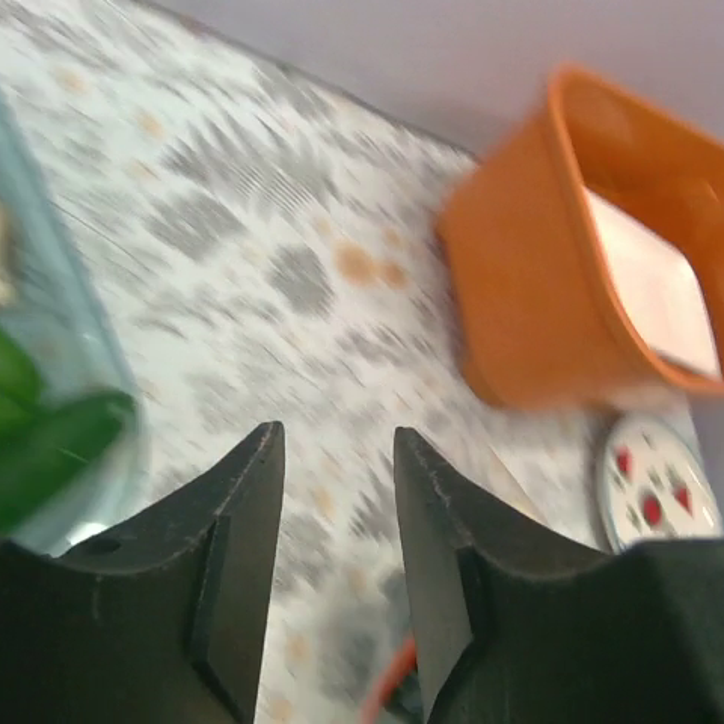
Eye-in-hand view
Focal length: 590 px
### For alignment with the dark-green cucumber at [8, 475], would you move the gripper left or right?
left

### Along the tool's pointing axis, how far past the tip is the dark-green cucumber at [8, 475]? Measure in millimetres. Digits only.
41

